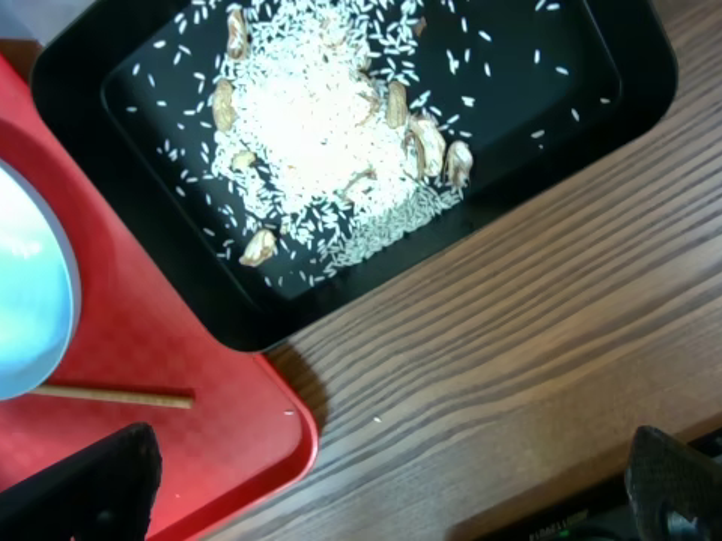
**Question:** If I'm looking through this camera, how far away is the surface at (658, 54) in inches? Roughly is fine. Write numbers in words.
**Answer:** eight inches

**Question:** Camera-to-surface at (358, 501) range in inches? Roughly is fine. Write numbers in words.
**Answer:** fourteen inches

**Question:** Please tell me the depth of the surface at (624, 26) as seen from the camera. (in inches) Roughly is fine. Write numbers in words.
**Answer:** nine inches

